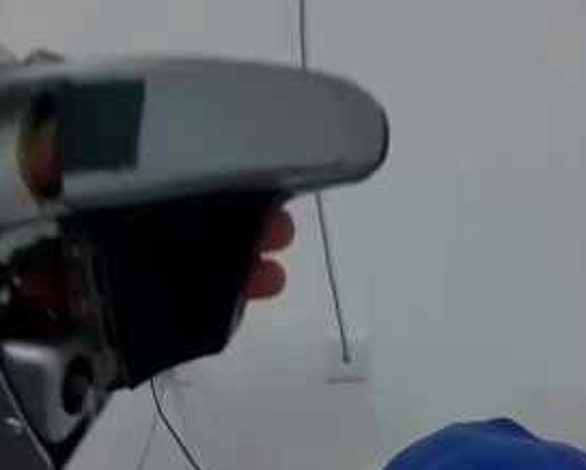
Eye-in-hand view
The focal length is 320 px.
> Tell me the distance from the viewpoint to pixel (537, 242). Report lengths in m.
0.563 m
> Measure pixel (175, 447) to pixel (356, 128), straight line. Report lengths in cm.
75.9 cm
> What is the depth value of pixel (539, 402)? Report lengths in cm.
54.8 cm
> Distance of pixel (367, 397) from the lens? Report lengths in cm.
59.9 cm
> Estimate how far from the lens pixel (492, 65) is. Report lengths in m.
0.590 m
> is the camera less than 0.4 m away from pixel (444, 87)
Nope
